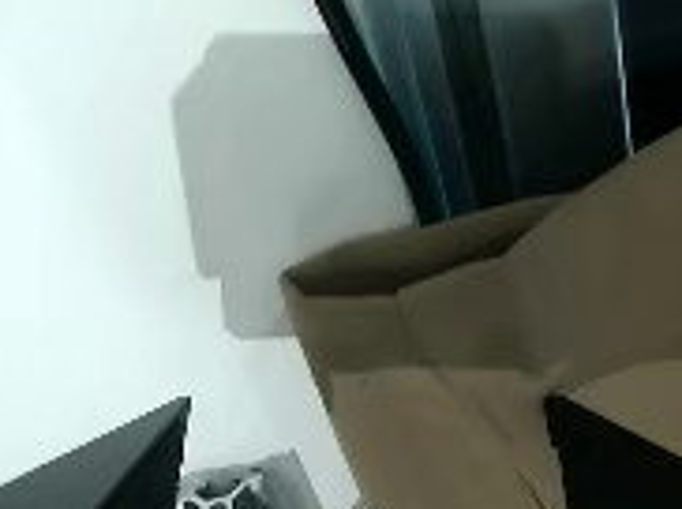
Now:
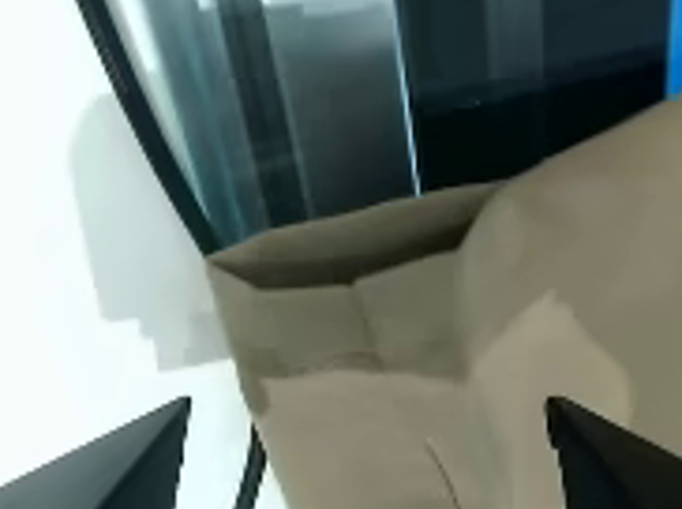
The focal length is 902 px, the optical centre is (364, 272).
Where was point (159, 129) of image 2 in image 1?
out of view
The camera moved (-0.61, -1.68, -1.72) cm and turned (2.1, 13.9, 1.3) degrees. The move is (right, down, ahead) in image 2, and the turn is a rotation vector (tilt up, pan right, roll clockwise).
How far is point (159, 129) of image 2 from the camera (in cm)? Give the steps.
Match in image 1: out of view, so can't triangulate
Depth ≈ 16.9 cm
